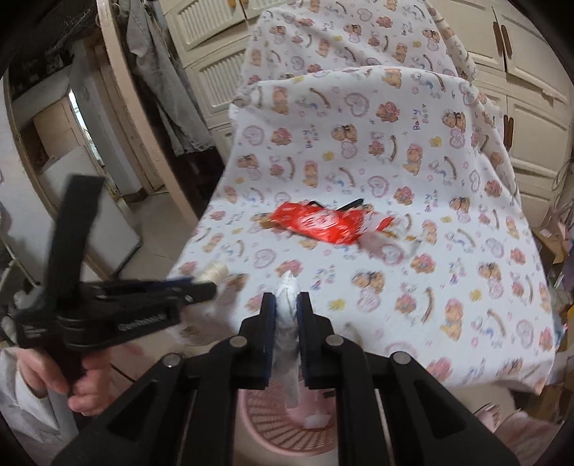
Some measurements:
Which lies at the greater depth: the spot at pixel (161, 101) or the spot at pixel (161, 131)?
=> the spot at pixel (161, 131)
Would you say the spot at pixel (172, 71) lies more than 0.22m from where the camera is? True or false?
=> true
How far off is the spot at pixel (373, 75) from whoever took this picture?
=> approx. 0.208m
